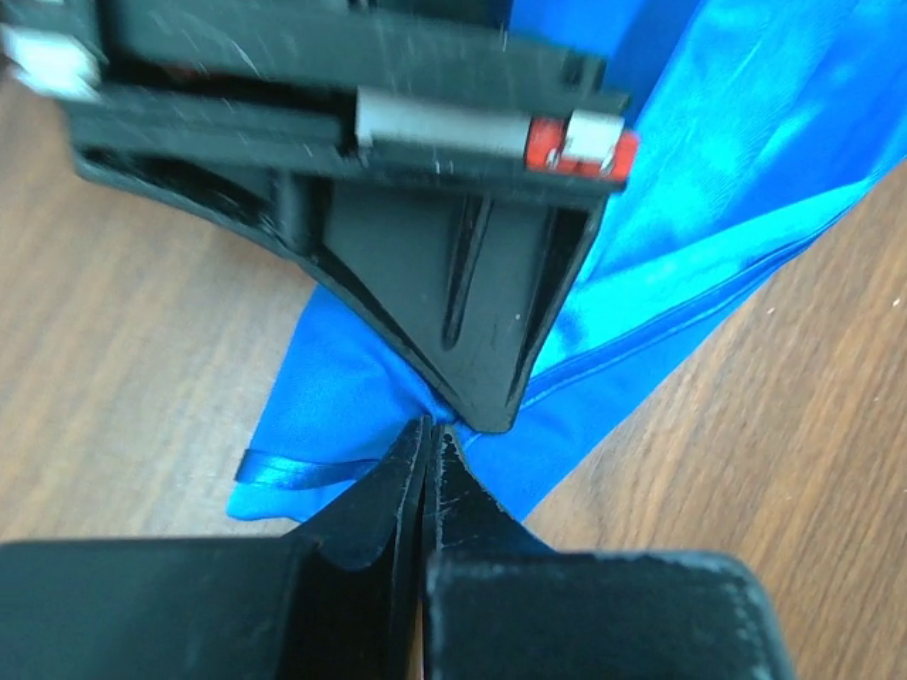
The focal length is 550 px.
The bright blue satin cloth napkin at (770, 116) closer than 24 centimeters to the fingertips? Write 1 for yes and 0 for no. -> 1
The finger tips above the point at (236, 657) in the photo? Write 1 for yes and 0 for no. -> 1
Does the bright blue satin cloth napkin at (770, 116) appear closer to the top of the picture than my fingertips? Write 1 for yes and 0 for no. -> 1
